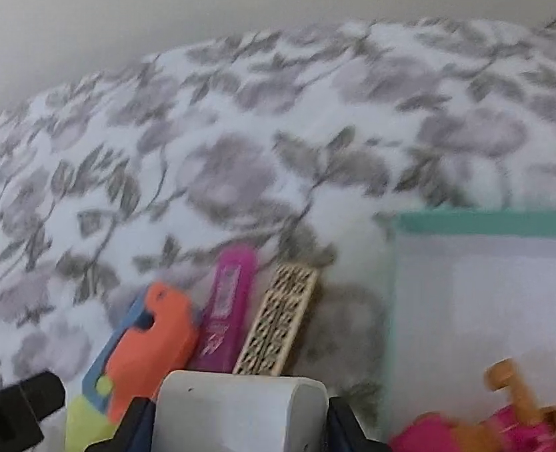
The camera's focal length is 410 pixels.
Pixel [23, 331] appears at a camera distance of 9.2in.
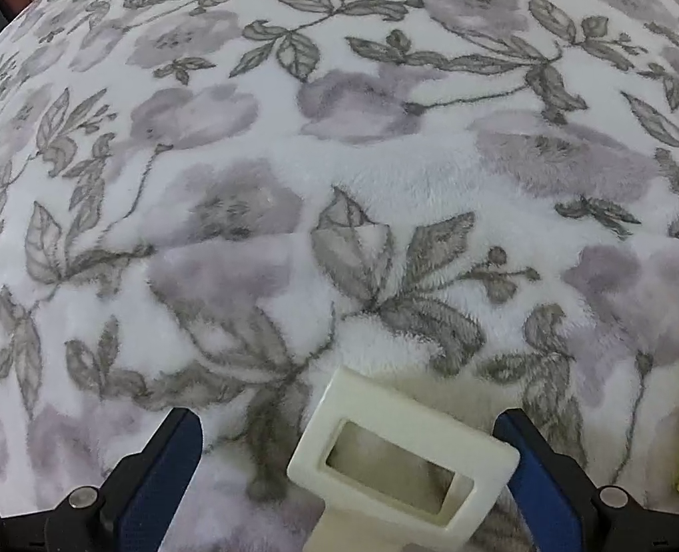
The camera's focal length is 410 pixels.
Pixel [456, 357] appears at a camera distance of 4.9in.
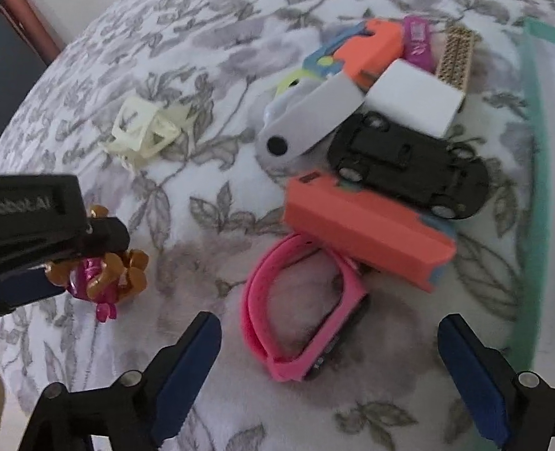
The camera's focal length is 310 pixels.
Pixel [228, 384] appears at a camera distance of 5.3in.
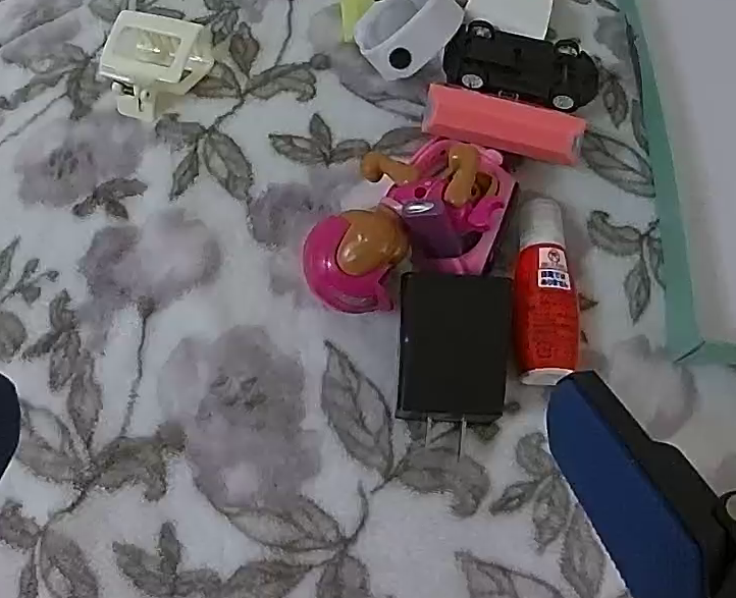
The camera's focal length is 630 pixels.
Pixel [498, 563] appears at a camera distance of 8.6in.
